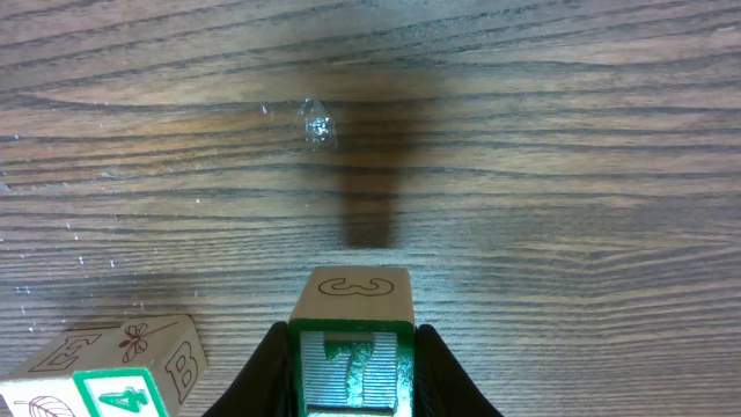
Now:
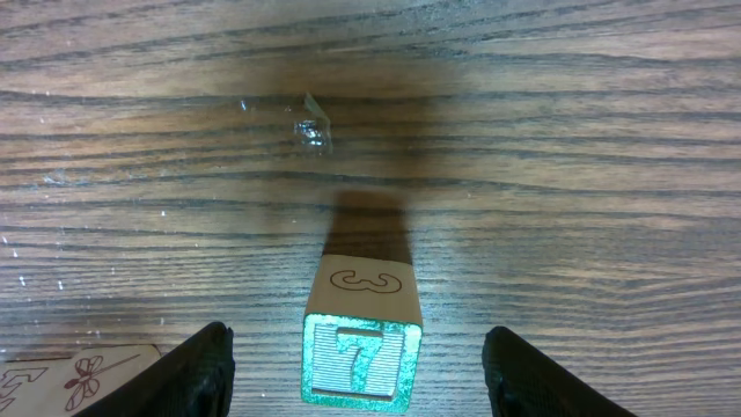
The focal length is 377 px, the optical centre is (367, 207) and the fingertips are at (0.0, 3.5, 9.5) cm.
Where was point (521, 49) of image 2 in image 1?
[490, 58]
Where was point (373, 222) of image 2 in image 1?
[373, 205]
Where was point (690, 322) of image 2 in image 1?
[648, 288]
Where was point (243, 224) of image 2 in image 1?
[264, 208]
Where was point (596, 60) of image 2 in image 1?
[553, 66]
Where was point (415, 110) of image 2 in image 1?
[404, 110]
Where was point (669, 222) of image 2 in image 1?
[623, 201]
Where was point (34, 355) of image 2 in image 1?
[89, 324]
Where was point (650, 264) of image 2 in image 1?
[609, 238]
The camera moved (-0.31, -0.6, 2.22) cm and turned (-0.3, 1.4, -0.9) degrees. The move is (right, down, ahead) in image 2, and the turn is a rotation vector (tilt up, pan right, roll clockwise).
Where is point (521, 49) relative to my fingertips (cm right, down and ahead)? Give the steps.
In image 1: (490, 58)
Lens distortion: small
Corrected for the turn = (490, 58) rotated by (0.3, -1.4, 0.9) degrees = (482, 59)
Shift in x = 482 - 521 = -39 px
Pixels from centre = 482 - 367 = 115 px
Depth = (focal length × move right - pixels from centre × move ahead) / shift = (377 × (-0.31) - 115 × 2.22) / (-39) = (-116.87 - 255.3) / (-39) = -372.17 / (-39) = 9.5 cm
Right of the camera = (x - centre x) × depth / focal length = (521 - 367) × 9.5 / 377 = 3.9 cm
Down from the camera = (y - centre y) × depth / focal length = (49 - 207) × 9.5 / 377 = -4.0 cm
From the fingertips = (right, down, depth) - fingertips = (3.9, -4.0, 9.5) - (0.0, 3.5, 9.5) = (3.9, -7.5, 0.0) cm
Would the fingertips close on that exact spot? no
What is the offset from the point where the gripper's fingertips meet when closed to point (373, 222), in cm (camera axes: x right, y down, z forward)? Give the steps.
In image 1: (373, 205)
Lens distortion: small
Corrected for the turn = (373, 205) rotated by (0.3, -1.4, 0.9) degrees = (364, 203)
Shift in y = 203 - 222 = -19 px
Pixels from centre = 203 - 207 = -4 px
Depth = (focal length × move down - pixels from centre × move ahead) / shift = (377 × (-0.6) - (-4) × 2.22) / (-19) = (-226.2 - (-8.88)) / (-19) = -217.32 / (-19) = 11.4 cm
Right of the camera = (x - centre x) × depth / focal length = (373 - 367) × 11.4 / 377 = 0.2 cm
Down from the camera = (y - centre y) × depth / focal length = (222 - 207) × 11.4 / 377 = 0.5 cm
From the fingertips = (right, down, depth) - fingertips = (0.2, 0.5, 11.4) - (0.0, 3.5, 9.5) = (0.2, -3.0, 1.9) cm
Would the fingertips close on that exact spot? no
